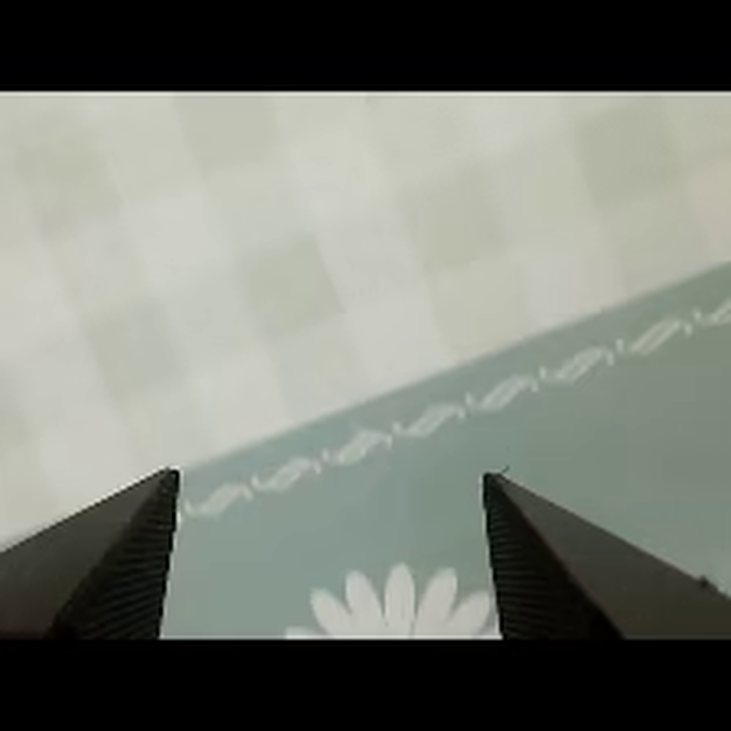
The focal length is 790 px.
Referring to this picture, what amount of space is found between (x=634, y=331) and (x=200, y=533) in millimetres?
216

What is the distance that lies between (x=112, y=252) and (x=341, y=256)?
10.4cm

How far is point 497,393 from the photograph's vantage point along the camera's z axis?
350 millimetres

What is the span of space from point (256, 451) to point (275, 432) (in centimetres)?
1.3

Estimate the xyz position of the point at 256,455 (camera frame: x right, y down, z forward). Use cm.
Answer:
(-3.9, 3.6, 36.1)

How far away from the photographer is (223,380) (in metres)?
0.358

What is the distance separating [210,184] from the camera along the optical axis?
1.141ft

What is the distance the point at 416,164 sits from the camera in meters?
0.341

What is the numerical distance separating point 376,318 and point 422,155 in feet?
0.241

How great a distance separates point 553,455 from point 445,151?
0.142 meters

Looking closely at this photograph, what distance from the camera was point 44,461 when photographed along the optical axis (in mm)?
368

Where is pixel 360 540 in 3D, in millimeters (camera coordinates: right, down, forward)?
(9, 75, 361)

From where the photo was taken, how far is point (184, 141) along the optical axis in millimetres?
346

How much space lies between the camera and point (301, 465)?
359 mm

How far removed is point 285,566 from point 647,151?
243 mm

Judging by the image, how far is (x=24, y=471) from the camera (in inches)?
14.53

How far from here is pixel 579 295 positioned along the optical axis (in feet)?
1.124

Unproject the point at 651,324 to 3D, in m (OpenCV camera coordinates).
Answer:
(0.135, -0.023, 0.342)
